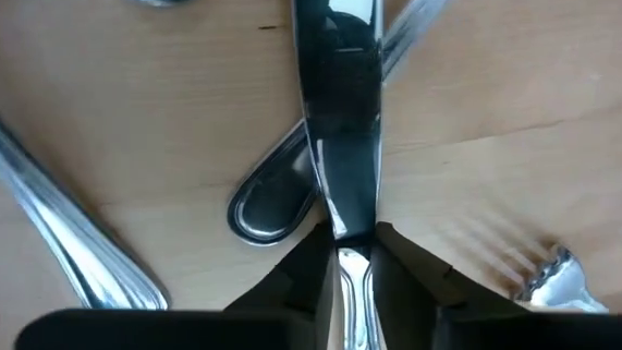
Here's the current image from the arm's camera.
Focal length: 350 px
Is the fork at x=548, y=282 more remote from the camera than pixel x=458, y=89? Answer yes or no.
Yes.
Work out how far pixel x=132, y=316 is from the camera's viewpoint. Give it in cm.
Around 3.5 centimetres.
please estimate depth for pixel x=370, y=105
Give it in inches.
Around 3.0 inches.
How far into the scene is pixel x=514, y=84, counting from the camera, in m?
Around 0.083 metres.
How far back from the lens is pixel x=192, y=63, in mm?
Around 66 millimetres.
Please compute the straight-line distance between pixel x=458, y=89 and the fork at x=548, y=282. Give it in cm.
Around 8.2 centimetres.
